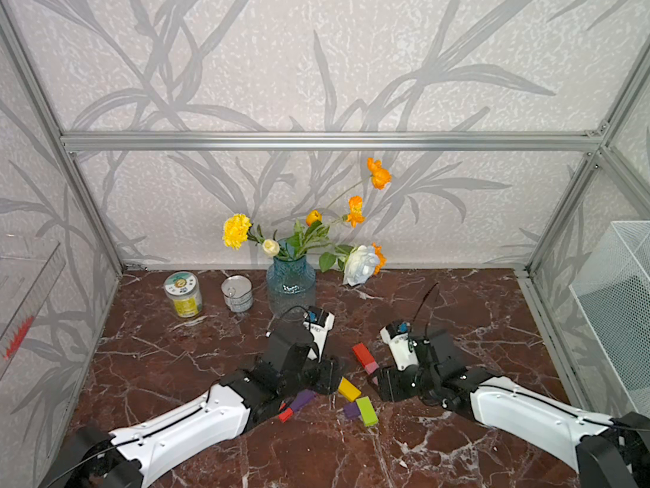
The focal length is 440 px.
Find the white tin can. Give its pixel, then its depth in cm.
(236, 288), 110.7 cm
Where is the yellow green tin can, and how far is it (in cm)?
(184, 288), 107.0 cm
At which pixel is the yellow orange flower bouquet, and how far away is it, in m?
(359, 263), 0.851 m
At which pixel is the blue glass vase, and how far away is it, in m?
(292, 283), 1.037 m
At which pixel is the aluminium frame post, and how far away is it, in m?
(91, 209), 1.080 m
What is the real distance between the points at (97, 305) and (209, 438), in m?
0.784
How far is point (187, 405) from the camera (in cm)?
54.9
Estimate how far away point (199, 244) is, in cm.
121.6
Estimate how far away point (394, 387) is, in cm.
80.6
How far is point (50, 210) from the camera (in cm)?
96.7
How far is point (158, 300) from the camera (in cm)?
116.0
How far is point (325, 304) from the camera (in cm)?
115.1
